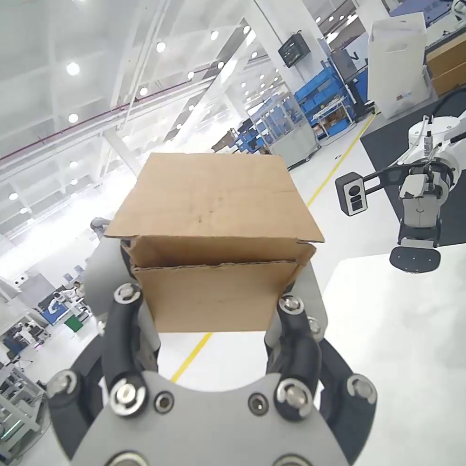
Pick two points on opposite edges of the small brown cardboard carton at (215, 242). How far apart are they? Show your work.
Physical size ≈ 6.9 cm
Edges: (129, 242), (311, 242)
Apparent size = 311 − 129 = 182 px
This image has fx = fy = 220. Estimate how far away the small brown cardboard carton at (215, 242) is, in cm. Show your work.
Depth = focal length × physical size / apparent size = 220 × 6.9 / 182 = 8.3 cm
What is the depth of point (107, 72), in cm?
513.4
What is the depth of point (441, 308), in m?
0.418
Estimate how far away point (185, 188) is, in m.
0.105
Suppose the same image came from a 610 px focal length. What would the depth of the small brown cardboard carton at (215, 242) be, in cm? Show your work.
Depth = focal length × physical size / apparent size = 610 × 6.9 / 182 = 23.1 cm
